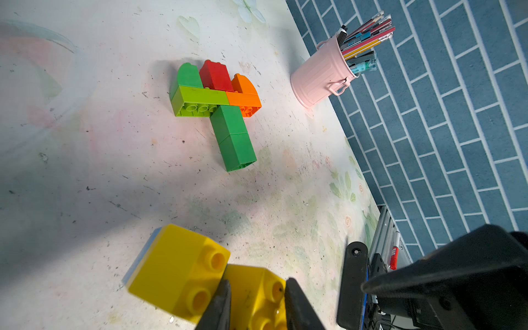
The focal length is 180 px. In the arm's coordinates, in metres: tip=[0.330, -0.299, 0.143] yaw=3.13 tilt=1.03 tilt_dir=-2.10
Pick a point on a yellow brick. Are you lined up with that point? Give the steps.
Yellow brick: at (254, 274)
Where the gripper would land, going straight down: (258, 281)
Error right in the image ≈ -0.009 m
Error up in the image ≈ 0.004 m
Image right, in the arm's axes = (cos(yaw), sin(yaw)) = (cos(3.13), sin(3.13)) = (-1.000, 0.012)
Image up, in the arm's axes = (-sin(yaw), cos(yaw)) = (-0.012, -1.000)
Move = error right * image right + error up * image up = -0.009 * (-1.000, 0.012) + 0.004 * (-0.012, -1.000) = (0.009, -0.004) m
Target = tip + move = (0.330, -0.299) + (0.009, -0.004) = (0.339, -0.303) m
Distance to move = sqrt(0.009^2 + (-0.004)^2) = 0.010 m
Lined up (within 0.02 m)? 0.010 < 0.02, so yes
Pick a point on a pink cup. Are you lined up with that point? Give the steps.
Pink cup: at (317, 79)
Where the gripper would land, going straight down: (258, 281)
Error right in the image ≈ 0.223 m
Error up in the image ≈ 0.339 m
Image right, in the arm's axes = (cos(yaw), sin(yaw)) = (cos(3.13), sin(3.13)) = (-1.000, 0.012)
Image up, in the arm's axes = (-sin(yaw), cos(yaw)) = (-0.012, -1.000)
Move = error right * image right + error up * image up = 0.223 * (-1.000, 0.012) + 0.339 * (-0.012, -1.000) = (-0.227, -0.336) m
Target = tip + move = (0.330, -0.299) + (-0.227, -0.336) = (0.103, -0.635) m
Distance to move = sqrt((-0.227)^2 + (-0.336)^2) = 0.405 m
Lined up (within 0.02 m)? 0.405 >= 0.02, so no
